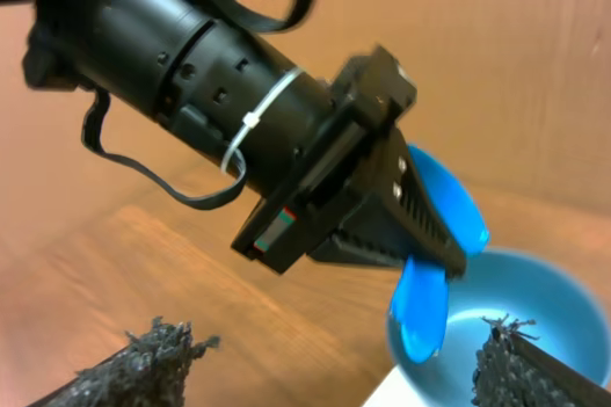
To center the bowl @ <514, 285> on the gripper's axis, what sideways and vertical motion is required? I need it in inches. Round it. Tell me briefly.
It's 6 inches to the right and 6 inches down.
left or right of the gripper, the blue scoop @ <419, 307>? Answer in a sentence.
Relative to my fingers, the blue scoop @ <419, 307> is on my right.
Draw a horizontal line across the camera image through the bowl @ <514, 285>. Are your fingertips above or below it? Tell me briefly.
In the camera image, the fingertips are below the bowl @ <514, 285>.
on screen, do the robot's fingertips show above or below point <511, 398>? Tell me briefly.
The robot's fingertips appear above point <511, 398> in the photo.
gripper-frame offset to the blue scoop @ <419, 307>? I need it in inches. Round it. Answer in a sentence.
It's 1 inch to the right, 1 inch down and 2 inches forward.
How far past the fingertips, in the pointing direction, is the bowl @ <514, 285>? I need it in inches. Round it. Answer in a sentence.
Only counting the approach direction, the bowl @ <514, 285> is forward of the fingertip plane by 9 inches.
